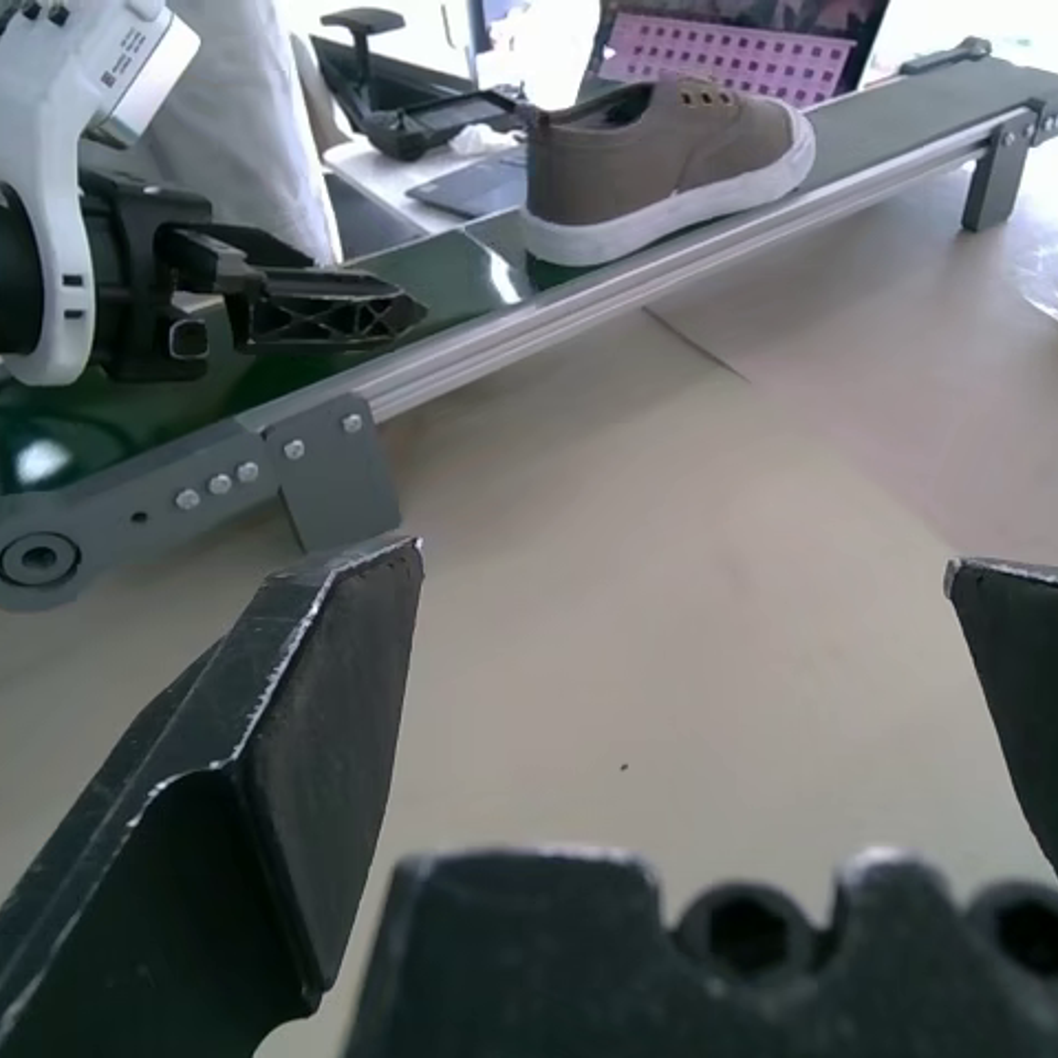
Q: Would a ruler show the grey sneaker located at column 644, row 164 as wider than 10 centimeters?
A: no
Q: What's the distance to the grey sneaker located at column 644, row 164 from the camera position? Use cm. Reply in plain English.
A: The range from the camera to the grey sneaker located at column 644, row 164 is 37.3 centimeters.
